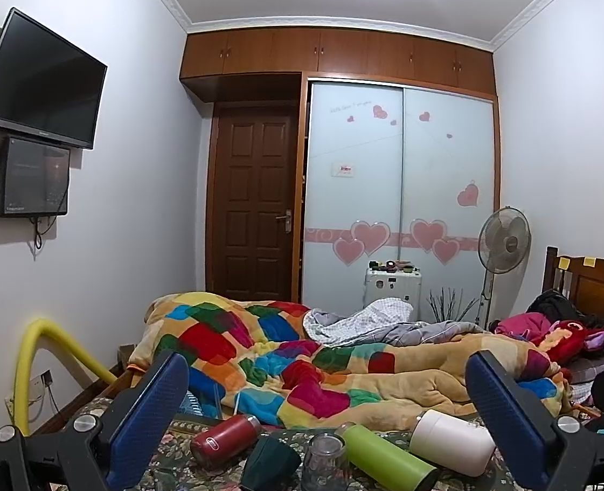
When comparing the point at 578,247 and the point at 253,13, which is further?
the point at 253,13

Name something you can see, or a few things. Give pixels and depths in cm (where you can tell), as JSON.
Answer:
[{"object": "dark green cup", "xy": [270, 465], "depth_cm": 38.8}, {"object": "red flask", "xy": [224, 441], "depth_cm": 44.9}, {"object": "green flask", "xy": [391, 461], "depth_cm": 39.0}, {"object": "clear glass", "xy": [323, 461]}, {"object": "yellow tube", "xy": [25, 362]}, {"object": "white flask", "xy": [453, 441], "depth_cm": 39.8}]

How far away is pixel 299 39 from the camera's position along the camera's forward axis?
226.1cm

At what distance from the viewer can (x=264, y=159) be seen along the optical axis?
299.7 centimetres

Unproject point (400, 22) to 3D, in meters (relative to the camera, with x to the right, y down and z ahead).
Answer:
(0.742, -1.789, 2.124)

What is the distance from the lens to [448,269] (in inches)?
91.73

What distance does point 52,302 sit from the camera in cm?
116.8

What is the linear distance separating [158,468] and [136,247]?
180.6cm

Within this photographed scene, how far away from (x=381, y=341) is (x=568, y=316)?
2.999ft

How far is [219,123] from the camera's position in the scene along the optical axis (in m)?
3.017

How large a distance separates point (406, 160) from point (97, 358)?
241.0cm

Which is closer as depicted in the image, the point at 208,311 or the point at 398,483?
the point at 398,483

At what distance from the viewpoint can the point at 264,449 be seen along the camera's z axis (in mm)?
411

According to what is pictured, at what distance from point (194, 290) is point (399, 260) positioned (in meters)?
1.910

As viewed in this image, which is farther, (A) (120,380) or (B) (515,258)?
(B) (515,258)

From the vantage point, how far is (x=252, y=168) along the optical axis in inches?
118.62

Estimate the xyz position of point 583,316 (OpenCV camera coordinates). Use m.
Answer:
(1.323, 0.322, 1.117)

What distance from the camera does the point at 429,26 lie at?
6.855 feet
